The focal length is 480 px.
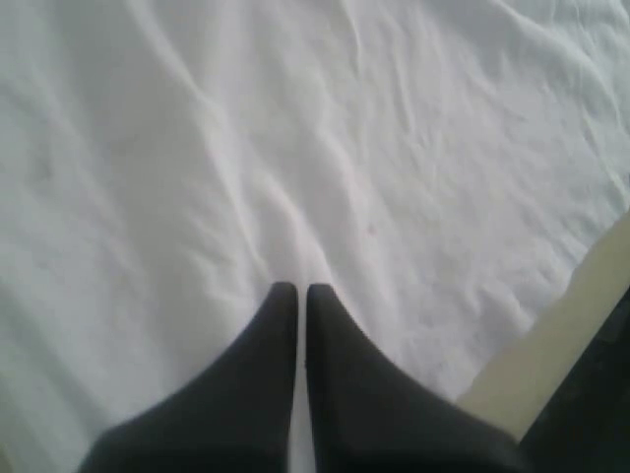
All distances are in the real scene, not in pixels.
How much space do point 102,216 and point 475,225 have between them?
16.6 cm

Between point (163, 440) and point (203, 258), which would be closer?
point (163, 440)

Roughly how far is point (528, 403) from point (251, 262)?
0.17 meters

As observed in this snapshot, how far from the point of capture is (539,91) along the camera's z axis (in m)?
0.27

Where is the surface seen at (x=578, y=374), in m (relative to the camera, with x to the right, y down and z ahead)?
(0.155, 0.093, 0.286)

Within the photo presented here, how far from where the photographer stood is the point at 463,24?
0.802 ft

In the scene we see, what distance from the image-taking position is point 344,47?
207 mm

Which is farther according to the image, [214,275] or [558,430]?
[558,430]

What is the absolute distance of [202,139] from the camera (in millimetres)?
169

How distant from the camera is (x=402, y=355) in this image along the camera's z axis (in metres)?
0.20

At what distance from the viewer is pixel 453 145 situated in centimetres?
23.4

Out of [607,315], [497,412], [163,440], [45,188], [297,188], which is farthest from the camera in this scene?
[607,315]

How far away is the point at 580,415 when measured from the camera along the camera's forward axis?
0.957 ft

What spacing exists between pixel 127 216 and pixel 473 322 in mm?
159

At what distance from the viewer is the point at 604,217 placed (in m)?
0.29

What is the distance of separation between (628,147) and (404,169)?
0.622 ft

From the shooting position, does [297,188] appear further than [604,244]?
No

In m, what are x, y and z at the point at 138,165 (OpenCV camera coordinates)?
(-0.057, -0.016, 0.158)

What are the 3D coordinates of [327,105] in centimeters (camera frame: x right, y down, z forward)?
(0.6, -4.5, 19.9)

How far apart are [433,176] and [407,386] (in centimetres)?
16.4

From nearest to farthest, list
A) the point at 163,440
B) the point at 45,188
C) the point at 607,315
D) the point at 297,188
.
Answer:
the point at 163,440, the point at 45,188, the point at 297,188, the point at 607,315

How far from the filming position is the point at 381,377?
0.07 m
